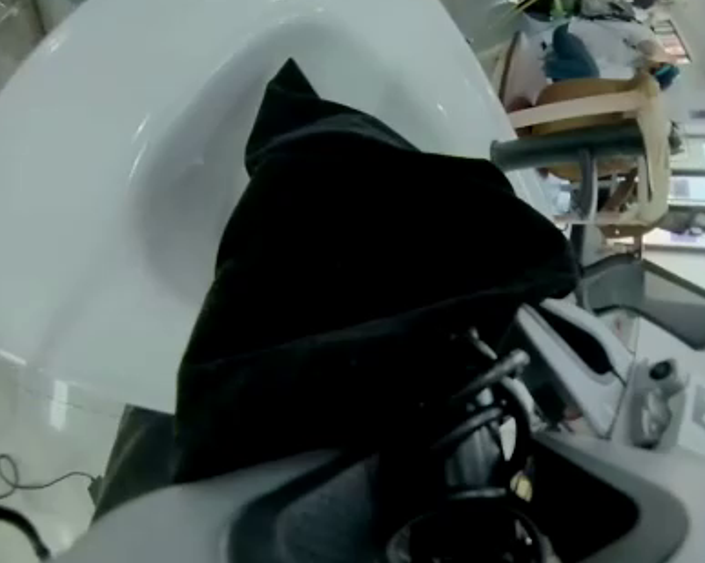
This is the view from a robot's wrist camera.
[request] What distance separates the surface at (587, 328) from the camera?
(1) 5.7 in
(2) 12.1 in
[reply] 1
[request] Range to the surface at (696, 410)?
(1) 2.4 in
(2) 1.6 in
(3) 5.1 in
(4) 3.5 in
[reply] 1
[request] Distance between the surface at (470, 128) and the surface at (480, 81) please
(1) 2.5 in
(2) 8.6 in
(3) 4.6 in
(4) 1.3 in
[reply] 1
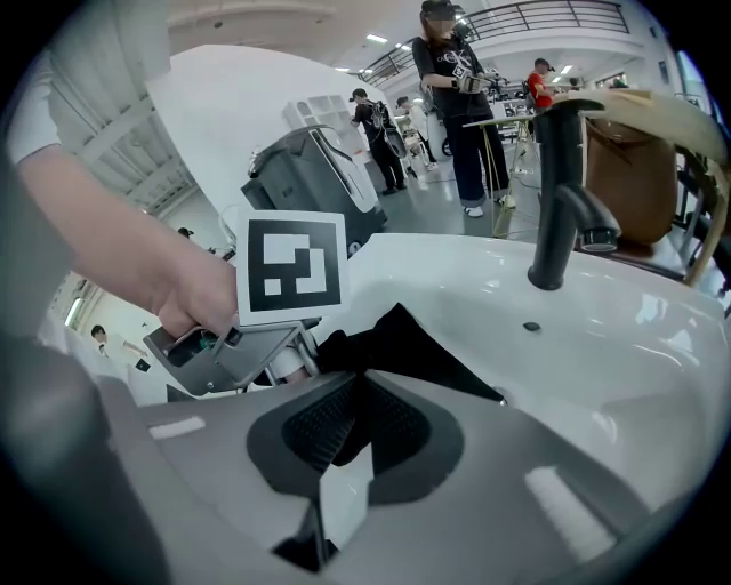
[request] What distance separates the surface at (288, 177) from the camera?
(1) 40.9 in
(2) 97.6 in
(3) 150.7 in
(4) 63.2 in
[reply] 1
[request] Range to the surface at (476, 304)?
(1) 7.6 in
(2) 13.2 in
[reply] 1
[request] Distance between the surface at (384, 202) and the surface at (446, 310) please
(1) 46.4 in
(2) 90.7 in
[reply] 2
